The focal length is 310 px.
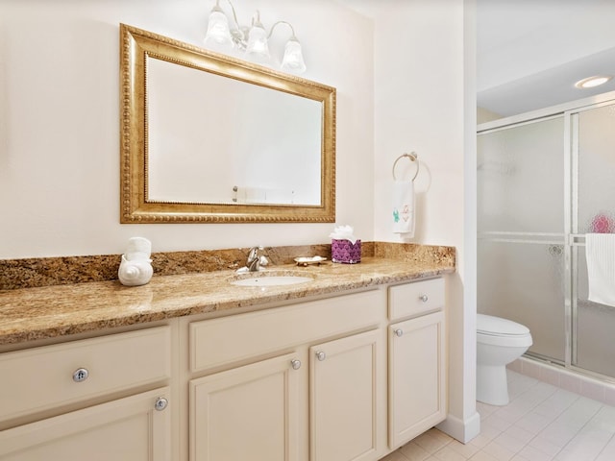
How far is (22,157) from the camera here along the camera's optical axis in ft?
3.62

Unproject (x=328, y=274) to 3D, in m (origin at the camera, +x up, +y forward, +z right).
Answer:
(-0.19, 1.38, 0.09)

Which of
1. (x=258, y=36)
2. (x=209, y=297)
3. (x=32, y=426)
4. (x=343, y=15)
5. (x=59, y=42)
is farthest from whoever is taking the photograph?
(x=343, y=15)

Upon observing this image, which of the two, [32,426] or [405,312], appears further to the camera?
[405,312]

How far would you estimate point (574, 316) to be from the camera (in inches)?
85.1

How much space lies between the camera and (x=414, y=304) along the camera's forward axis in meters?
1.43

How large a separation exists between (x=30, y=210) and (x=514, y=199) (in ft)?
9.87

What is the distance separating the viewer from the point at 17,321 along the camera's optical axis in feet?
2.33

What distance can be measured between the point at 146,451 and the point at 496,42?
3.22 meters

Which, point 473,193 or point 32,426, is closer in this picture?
point 32,426

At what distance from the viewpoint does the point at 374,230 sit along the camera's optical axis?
208cm

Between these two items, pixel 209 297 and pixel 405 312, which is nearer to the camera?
pixel 209 297

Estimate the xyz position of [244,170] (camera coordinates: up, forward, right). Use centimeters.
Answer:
(31, 159, -32)

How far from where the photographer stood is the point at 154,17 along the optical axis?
1.34 m

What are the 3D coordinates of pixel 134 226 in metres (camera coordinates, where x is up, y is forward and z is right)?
(0.02, 1.30, -0.73)

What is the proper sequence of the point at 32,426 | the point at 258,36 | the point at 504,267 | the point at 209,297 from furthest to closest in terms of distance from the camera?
the point at 504,267 → the point at 258,36 → the point at 209,297 → the point at 32,426

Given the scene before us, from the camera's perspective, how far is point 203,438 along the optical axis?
886 millimetres

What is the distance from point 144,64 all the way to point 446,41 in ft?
4.92

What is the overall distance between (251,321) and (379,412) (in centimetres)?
76

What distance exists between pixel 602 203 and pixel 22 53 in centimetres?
306

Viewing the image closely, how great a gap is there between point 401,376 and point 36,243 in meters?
1.54

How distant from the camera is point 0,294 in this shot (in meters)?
1.00

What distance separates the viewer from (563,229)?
7.14 feet
